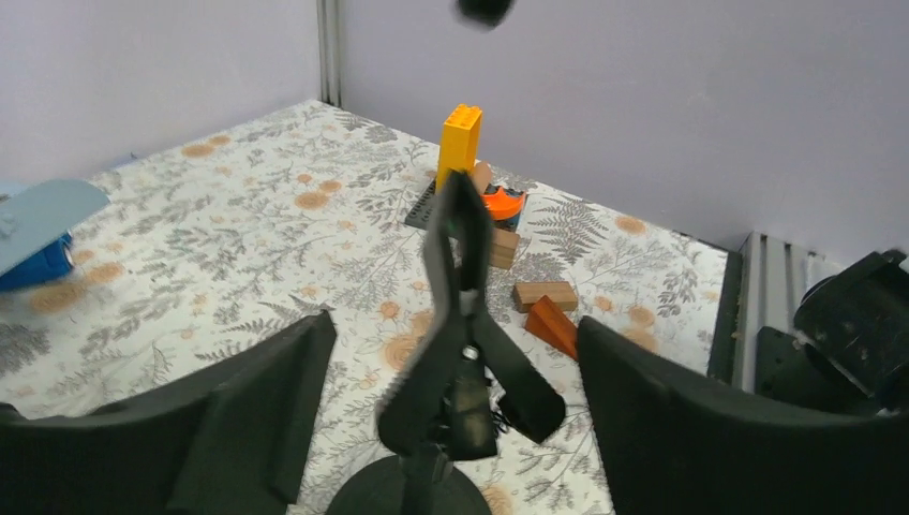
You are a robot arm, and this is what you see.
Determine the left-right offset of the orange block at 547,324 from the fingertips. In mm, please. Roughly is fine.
Right: 85 millimetres.
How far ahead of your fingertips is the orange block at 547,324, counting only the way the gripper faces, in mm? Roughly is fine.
148 millimetres.
